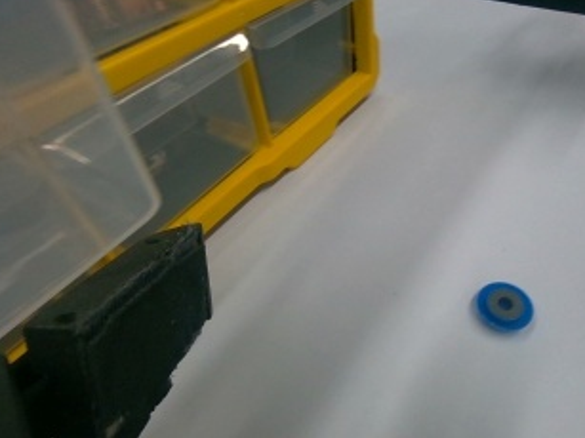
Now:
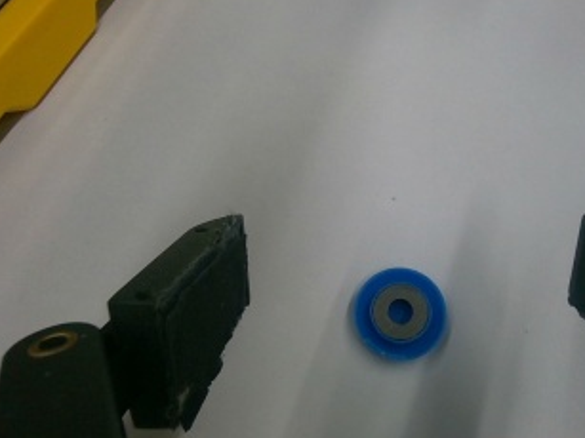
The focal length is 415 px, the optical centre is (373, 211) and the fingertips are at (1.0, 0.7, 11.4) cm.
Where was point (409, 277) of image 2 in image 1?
[511, 287]
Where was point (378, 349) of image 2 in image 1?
[489, 322]
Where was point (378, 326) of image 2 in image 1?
[490, 309]
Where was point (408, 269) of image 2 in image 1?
[510, 283]
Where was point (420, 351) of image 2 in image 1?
[516, 327]
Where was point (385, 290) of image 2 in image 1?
[496, 291]
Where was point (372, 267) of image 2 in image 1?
[487, 282]
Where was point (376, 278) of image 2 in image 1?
[489, 286]
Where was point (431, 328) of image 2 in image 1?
[524, 316]
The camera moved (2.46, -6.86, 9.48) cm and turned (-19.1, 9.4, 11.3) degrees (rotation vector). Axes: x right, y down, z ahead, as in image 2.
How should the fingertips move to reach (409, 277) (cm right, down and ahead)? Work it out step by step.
Match in image 1: (511, 287)
Lens distortion: small
With the camera's turn undone = (511, 287) rotated by (19.1, -9.4, -11.3) degrees = (437, 127)
Disparity in y = 127 − 277 = -150 px
Pixels from centre = 127 − 211 = -84 px
Depth = (focal length × move down − pixels from centre × move ahead) / disparity = (415 × (-6.86) − (-84) × 9.48) / (-150) = (-2846.9 − (-796.32)) / (-150) = -2050.58 / (-150) = 13.7 cm
Right of the camera = (x − centre x) × depth / focal length = (409 − 373) × 13.7 / 415 = 1.2 cm
Down from the camera = (y − centre y) × depth / focal length = (277 − 211) × 13.7 / 415 = 2.2 cm
Offset = (right, down, depth) − fingertips = (1.2, 2.2, 13.7) − (1.0, 0.7, 11.4) = (0.2, 1.5, 2.3) cm
Is that point where the fingertips would close? no
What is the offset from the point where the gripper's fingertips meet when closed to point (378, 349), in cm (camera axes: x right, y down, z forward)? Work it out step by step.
Match in image 1: (489, 322)
Lens distortion: small
With the camera's turn undone = (489, 322) rotated by (19.1, -9.4, -11.3) degrees = (421, 164)
Disparity in y = 164 − 349 = -185 px
Pixels from centre = 164 − 211 = -47 px
Depth = (focal length × move down − pixels from centre × move ahead) / disparity = (415 × (-6.86) − (-47) × 9.48) / (-185) = (-2846.9 − (-445.56)) / (-185) = -2401.34 / (-185) = 13.0 cm
Right of the camera = (x − centre x) × depth / focal length = (378 − 373) × 13.0 / 415 = 0.2 cm
Down from the camera = (y − centre y) × depth / focal length = (349 − 211) × 13.0 / 415 = 4.3 cm
Offset = (right, down, depth) − fingertips = (0.2, 4.3, 13.0) − (1.0, 0.7, 11.4) = (-0.8, 3.6, 1.6) cm
Is that point where the fingertips would close? no
